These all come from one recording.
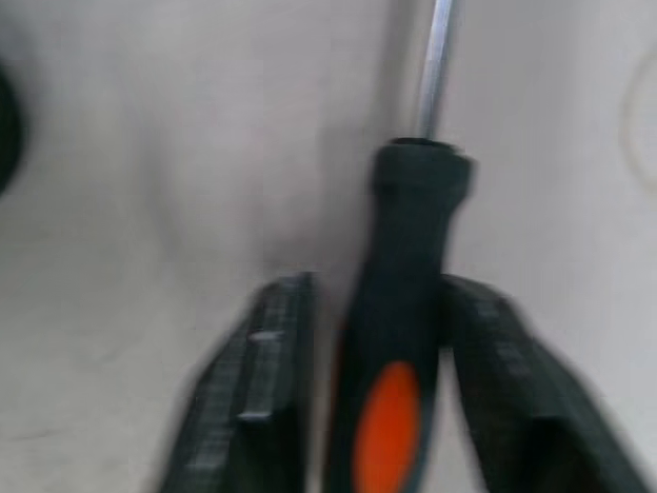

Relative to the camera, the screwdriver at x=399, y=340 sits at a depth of 3.4 inches.
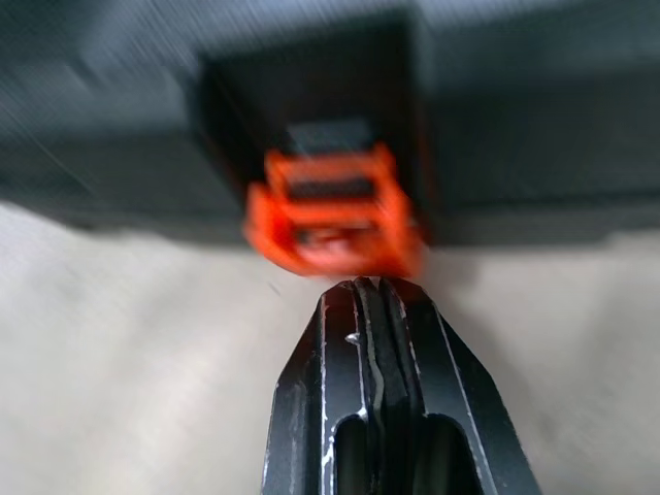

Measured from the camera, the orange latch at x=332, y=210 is 2.9 inches away.
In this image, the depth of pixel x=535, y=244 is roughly 3.6 inches.
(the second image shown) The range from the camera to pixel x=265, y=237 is 2.8 inches.
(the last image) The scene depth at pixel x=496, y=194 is 3.0 inches.
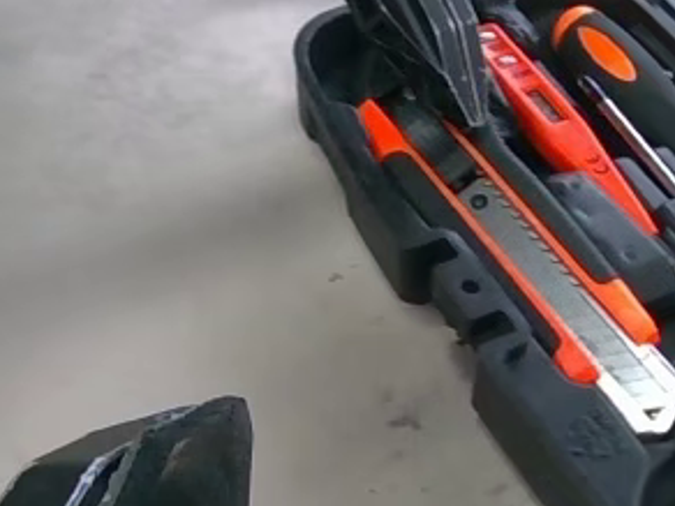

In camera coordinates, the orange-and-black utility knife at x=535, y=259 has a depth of 9.9 inches.
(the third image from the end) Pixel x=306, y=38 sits 3.7 inches from the camera.
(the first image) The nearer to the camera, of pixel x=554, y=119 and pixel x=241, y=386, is pixel x=241, y=386.
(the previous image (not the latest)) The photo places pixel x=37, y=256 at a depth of 5.8 inches.
